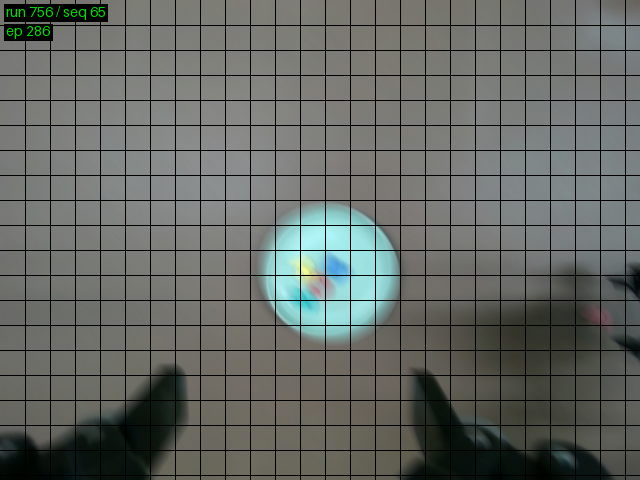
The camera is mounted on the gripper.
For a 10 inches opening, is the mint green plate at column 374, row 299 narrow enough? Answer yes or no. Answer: yes
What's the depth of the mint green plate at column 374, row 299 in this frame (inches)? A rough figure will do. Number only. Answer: 23
